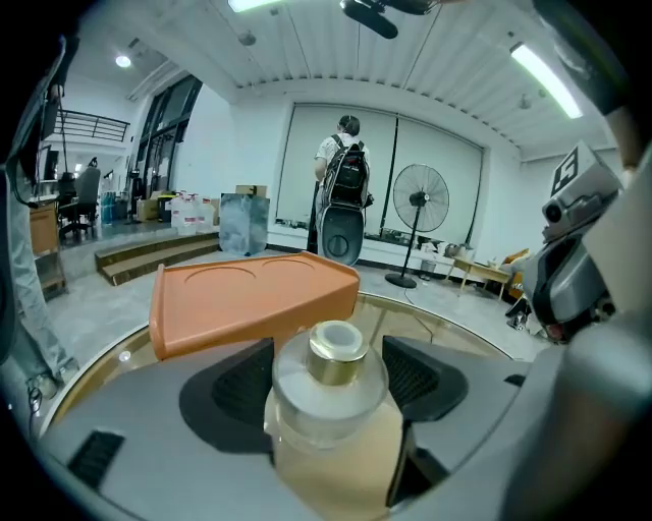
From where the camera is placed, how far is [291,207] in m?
2.475

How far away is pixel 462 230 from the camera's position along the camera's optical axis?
2.275 m

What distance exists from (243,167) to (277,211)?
98.3 centimetres

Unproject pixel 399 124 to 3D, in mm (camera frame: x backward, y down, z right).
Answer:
(-1938, -2291, 1205)

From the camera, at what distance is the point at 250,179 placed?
2.249 m

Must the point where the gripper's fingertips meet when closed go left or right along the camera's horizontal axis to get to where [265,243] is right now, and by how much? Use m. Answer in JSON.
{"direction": "left", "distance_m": 1.023}

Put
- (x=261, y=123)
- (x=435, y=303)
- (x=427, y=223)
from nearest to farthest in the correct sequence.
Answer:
(x=435, y=303), (x=427, y=223), (x=261, y=123)

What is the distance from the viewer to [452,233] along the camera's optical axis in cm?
231.4

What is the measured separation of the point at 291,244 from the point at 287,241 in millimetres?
83

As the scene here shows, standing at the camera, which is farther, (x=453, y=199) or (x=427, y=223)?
(x=453, y=199)

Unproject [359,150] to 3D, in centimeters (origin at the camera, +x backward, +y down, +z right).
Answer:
(-98.4, -82.2, 23.0)

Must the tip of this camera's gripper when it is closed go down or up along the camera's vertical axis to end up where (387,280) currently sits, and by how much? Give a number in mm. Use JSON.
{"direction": "down", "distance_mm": 198}

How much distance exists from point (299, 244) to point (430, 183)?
2014 millimetres

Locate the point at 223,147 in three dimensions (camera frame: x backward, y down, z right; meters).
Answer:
(-2.136, -2.112, -1.925)

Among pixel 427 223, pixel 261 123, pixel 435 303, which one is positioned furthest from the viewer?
pixel 261 123

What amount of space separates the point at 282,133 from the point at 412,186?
7.112 feet

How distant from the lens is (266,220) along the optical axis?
2.270 metres

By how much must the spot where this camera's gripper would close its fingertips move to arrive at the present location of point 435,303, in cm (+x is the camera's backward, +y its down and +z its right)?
(-130.8, 40.4, 113.8)

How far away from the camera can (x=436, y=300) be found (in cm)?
148.6

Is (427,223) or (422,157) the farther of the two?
(422,157)

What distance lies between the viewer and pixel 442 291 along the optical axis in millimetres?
1773

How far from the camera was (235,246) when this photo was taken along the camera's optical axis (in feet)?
6.393

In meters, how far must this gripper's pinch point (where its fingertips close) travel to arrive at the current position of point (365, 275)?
1.941

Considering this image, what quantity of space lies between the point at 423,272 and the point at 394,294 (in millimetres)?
1095

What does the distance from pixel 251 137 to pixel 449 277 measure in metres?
4.208

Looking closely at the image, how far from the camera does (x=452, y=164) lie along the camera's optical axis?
78.44 inches

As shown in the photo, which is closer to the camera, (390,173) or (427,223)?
(427,223)
